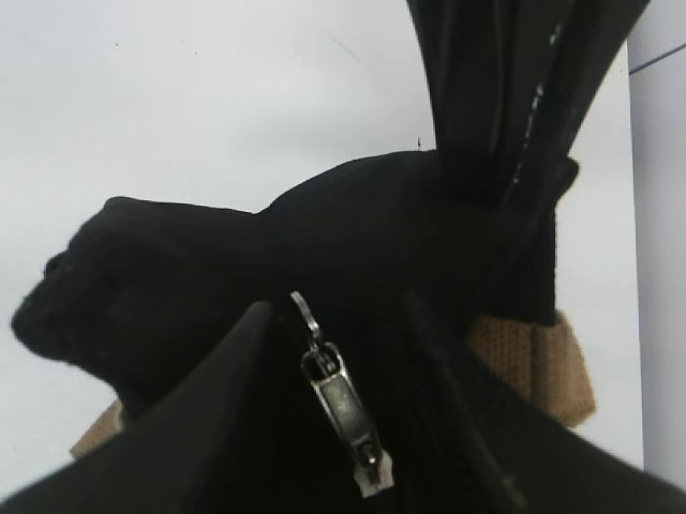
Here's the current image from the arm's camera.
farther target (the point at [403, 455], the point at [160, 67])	the point at [160, 67]
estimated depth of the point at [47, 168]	311 millimetres
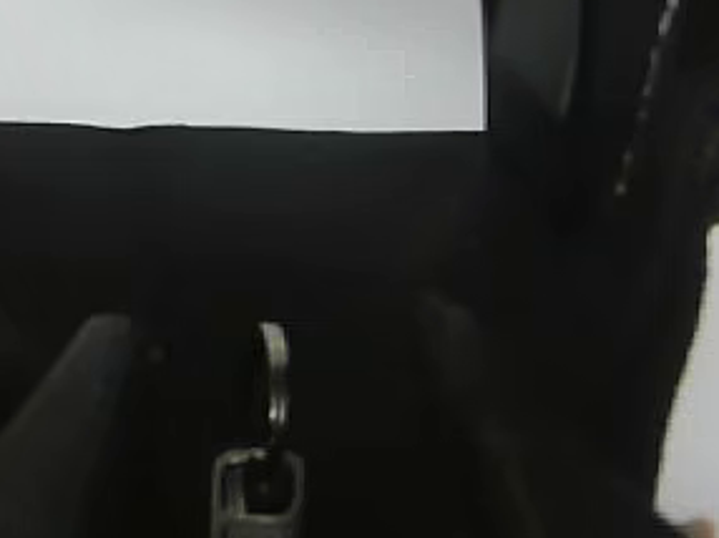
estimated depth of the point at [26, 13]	286 millimetres
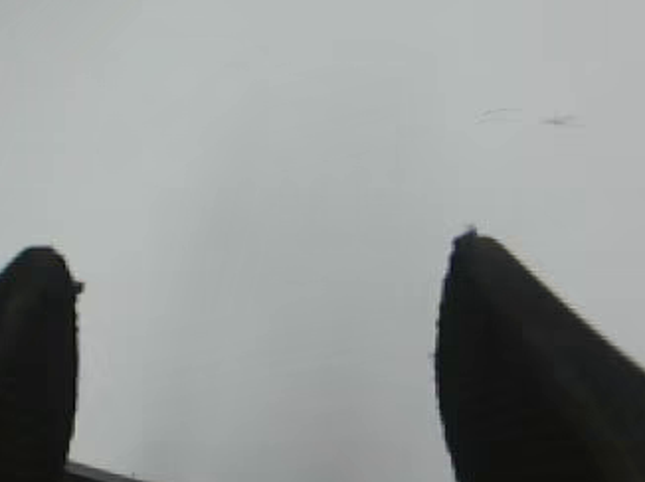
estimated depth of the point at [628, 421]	83 millimetres
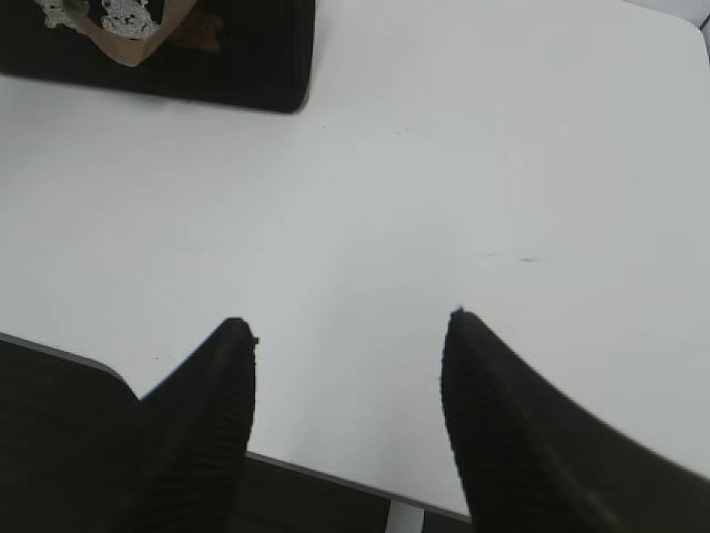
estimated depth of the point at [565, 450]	71 millimetres
